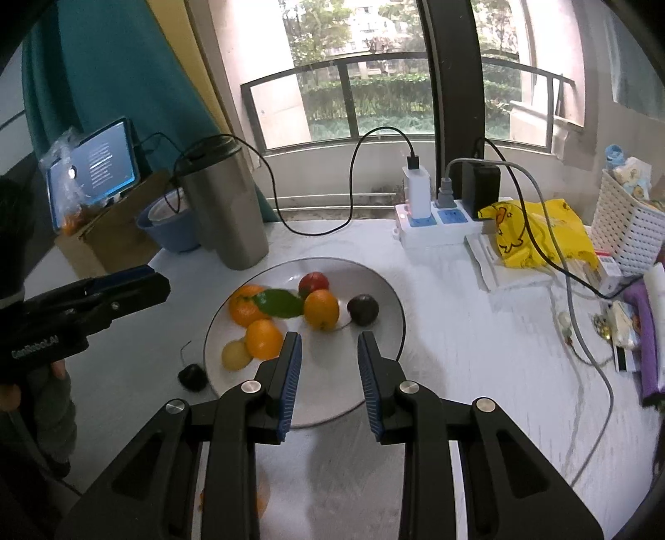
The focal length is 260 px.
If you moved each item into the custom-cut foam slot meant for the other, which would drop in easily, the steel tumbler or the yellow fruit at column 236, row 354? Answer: The yellow fruit
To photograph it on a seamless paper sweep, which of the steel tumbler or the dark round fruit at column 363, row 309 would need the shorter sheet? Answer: The dark round fruit
